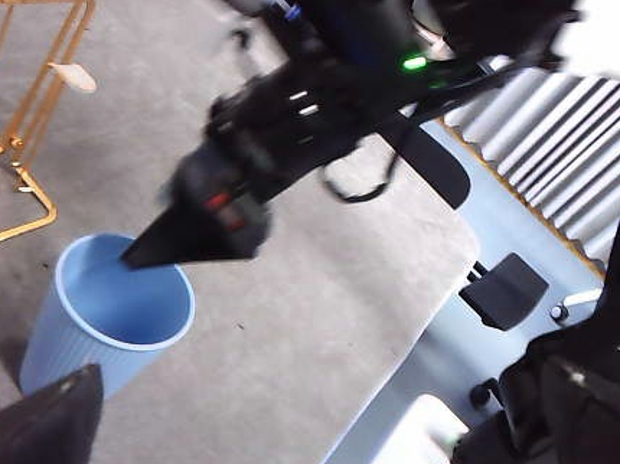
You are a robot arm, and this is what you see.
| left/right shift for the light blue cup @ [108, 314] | 0.141m to the left. |
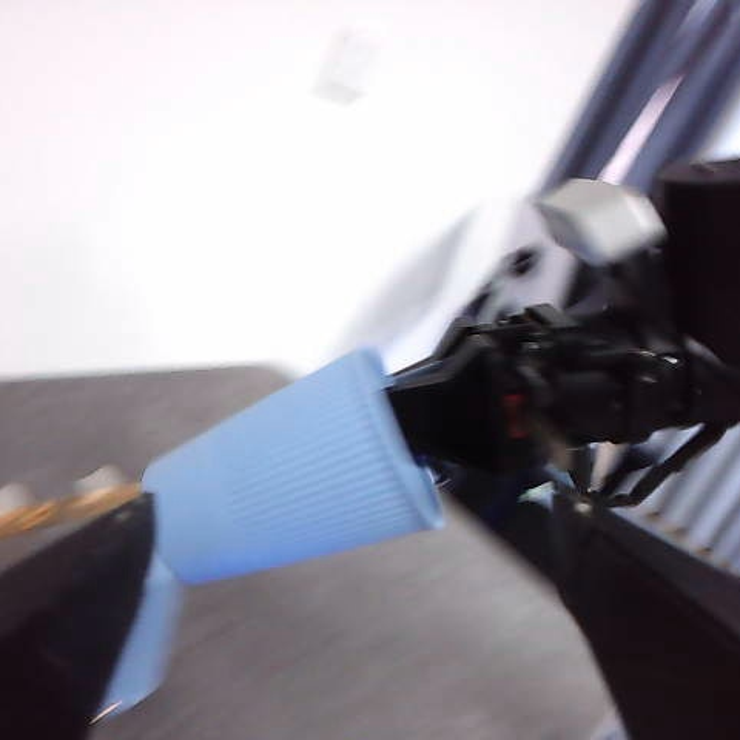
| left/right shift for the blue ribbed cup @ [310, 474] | 0.017m to the left. |
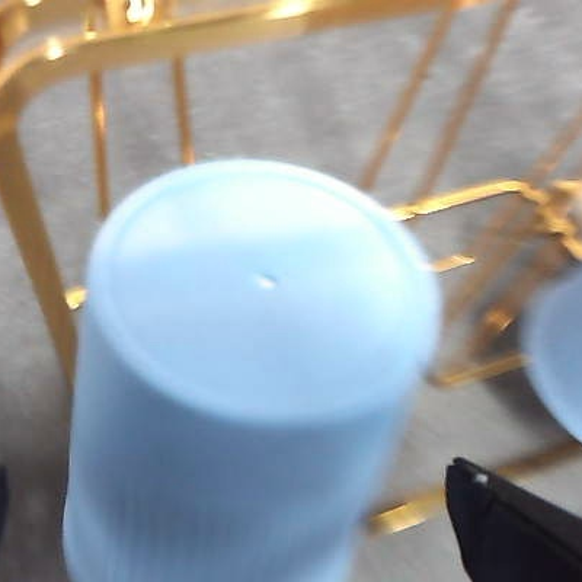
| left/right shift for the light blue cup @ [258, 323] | 0.005m to the right. |
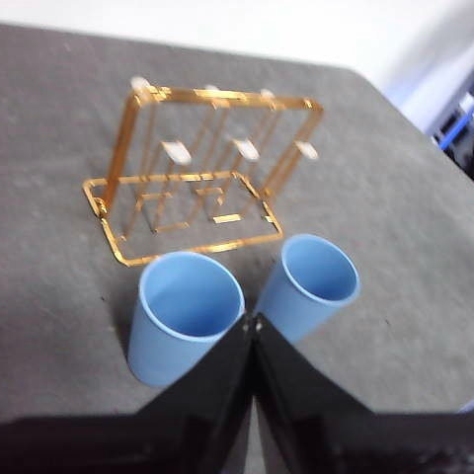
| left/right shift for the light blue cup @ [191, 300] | 0.055m to the left. |
